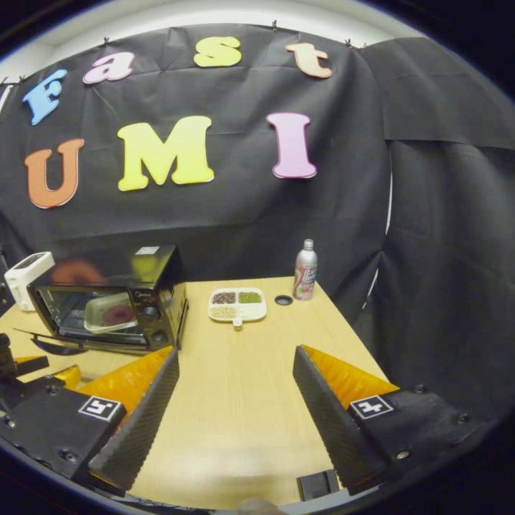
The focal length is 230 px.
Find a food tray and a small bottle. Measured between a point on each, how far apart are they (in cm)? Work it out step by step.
Food tray: pixel (250, 312), depth ≈ 57.9 cm
Small bottle: pixel (305, 267), depth ≈ 59.8 cm
Gap in the image plane ≈ 20.0 cm
Depth gap = 59.8 − 57.9 = 1.9 cm
Distance = √(gap in the image plane² + depth gap²) = √(20.0² + 1.9²) = 20.1 cm
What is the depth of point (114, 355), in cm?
43.4
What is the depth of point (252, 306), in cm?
60.3
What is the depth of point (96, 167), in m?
0.659
